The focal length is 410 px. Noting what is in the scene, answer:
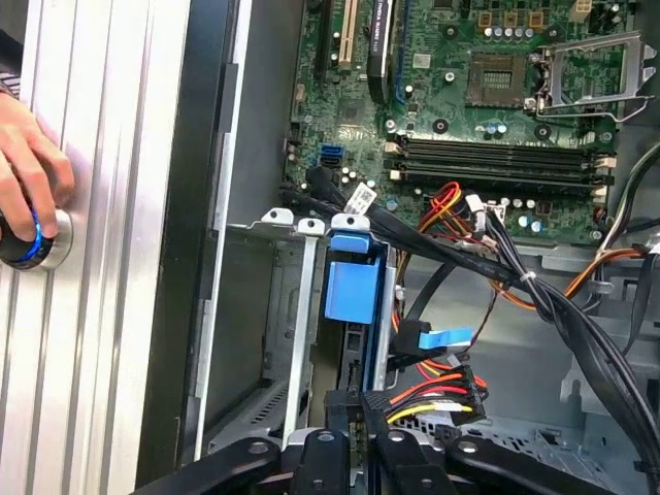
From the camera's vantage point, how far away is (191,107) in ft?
0.59

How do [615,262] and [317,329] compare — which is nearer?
[317,329]

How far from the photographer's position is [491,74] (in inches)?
12.21

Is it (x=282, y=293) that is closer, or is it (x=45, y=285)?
(x=282, y=293)

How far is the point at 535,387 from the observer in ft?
1.03

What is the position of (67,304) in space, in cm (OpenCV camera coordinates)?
(-25.1, 5.1, 39.1)

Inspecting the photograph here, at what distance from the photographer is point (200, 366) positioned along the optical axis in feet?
0.60

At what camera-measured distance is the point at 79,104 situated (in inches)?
15.51

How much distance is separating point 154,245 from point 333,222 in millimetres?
252

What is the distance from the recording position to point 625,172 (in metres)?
0.30

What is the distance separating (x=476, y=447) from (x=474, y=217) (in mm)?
169

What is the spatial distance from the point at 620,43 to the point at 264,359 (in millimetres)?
350

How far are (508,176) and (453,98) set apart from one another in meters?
0.07

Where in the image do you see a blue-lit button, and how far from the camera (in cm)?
(38, 240), 36.6 cm

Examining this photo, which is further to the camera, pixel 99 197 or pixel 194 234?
pixel 99 197

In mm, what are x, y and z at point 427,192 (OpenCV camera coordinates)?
(76, -45, 311)

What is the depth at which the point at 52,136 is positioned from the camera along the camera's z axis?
398mm

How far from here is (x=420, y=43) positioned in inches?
12.64

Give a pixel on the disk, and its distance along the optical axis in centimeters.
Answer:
(350, 284), 18.4 centimeters

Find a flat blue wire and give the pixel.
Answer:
(443,338)
